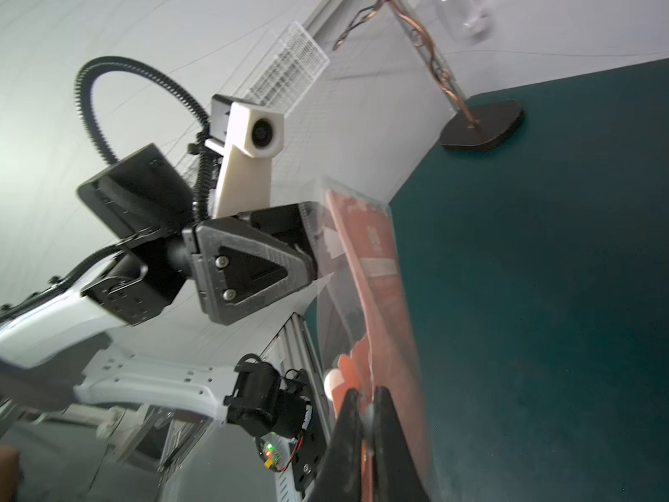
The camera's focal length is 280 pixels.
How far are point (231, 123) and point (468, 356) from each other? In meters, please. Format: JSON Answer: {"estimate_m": 0.36}
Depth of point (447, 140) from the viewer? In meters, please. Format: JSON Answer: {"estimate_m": 0.67}
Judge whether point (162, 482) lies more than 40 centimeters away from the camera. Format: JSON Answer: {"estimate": true}
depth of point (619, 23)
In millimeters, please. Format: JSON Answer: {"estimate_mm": 386}
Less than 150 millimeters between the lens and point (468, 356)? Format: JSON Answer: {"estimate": false}
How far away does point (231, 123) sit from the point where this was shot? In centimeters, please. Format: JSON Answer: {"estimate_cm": 18}
